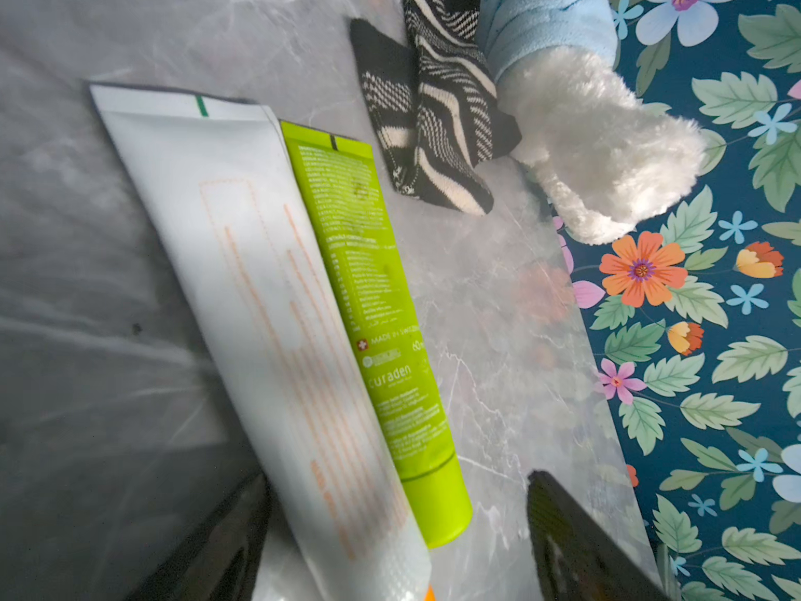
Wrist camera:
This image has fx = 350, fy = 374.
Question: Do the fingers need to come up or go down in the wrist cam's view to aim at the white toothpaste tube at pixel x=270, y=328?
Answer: It has to go up to point at the white toothpaste tube at pixel x=270, y=328.

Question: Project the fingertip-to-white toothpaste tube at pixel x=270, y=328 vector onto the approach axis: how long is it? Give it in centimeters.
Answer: It's 1.5 cm.

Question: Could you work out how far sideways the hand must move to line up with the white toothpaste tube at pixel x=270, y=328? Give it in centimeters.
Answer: Something like 3.6 cm left.

